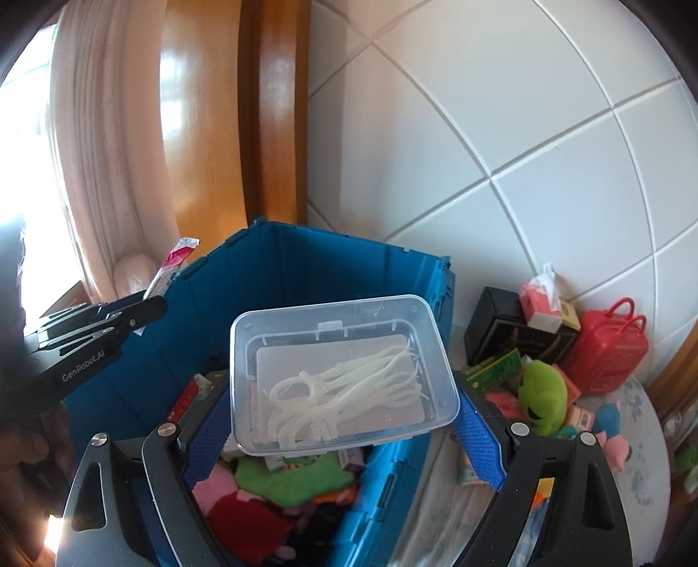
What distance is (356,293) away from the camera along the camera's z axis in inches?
23.29

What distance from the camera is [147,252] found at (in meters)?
1.080

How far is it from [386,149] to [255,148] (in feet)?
1.036

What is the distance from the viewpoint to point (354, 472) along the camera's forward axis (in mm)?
336

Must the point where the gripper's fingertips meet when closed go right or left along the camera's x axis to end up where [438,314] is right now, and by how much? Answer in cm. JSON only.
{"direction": "right", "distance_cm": 12.6}

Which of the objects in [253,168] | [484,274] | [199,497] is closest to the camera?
[199,497]

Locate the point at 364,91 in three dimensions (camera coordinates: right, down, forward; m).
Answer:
(0.046, -0.485, 0.495)

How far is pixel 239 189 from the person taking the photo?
22.80 inches

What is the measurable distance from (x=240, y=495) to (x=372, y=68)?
2.815 ft

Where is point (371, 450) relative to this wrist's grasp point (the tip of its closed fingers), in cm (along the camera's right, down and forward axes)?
(3.9, 18.9, 22.2)

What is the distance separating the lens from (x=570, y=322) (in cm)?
51.3

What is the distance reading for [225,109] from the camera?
459 millimetres

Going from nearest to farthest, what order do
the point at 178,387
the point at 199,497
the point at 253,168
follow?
the point at 199,497
the point at 178,387
the point at 253,168

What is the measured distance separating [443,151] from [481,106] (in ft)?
0.503

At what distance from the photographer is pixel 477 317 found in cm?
65.5

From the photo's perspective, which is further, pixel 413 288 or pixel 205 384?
pixel 413 288

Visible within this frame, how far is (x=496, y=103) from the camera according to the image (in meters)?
0.407

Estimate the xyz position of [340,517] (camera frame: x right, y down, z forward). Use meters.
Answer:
(-0.005, 0.300, 0.276)

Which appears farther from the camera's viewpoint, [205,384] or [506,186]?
[506,186]

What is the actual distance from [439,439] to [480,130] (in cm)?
69.0

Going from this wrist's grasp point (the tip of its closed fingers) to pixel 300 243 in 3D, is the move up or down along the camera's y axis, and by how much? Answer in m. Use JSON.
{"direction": "up", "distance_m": 0.154}

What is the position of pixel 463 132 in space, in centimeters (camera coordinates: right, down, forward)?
(26.8, -37.3, 48.1)

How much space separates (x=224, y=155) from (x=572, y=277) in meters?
0.975

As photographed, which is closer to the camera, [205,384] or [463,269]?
[205,384]

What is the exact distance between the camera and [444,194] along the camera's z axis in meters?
0.587

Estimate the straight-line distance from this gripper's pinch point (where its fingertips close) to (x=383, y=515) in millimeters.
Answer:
141

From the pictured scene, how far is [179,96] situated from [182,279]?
53.4 centimetres
